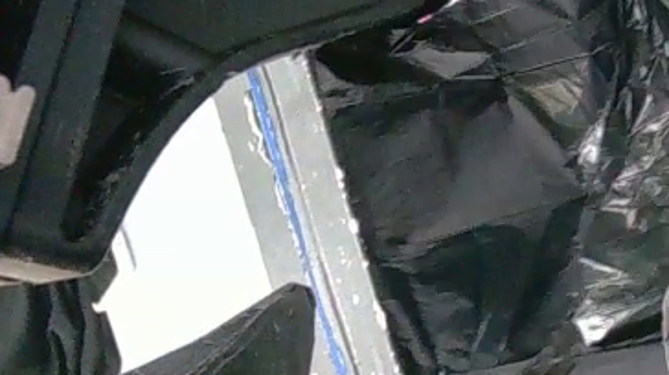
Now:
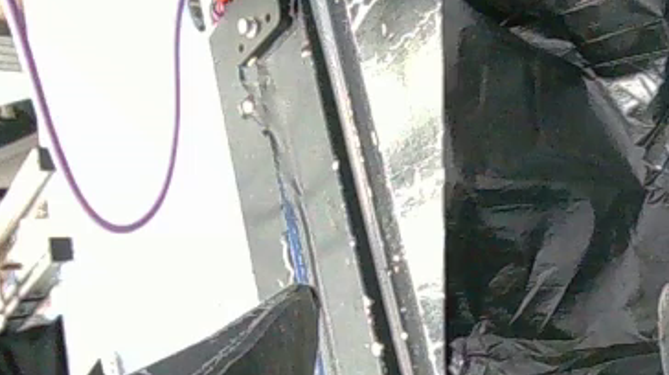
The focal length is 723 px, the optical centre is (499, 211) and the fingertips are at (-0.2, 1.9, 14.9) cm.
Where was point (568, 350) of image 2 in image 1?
[527, 370]
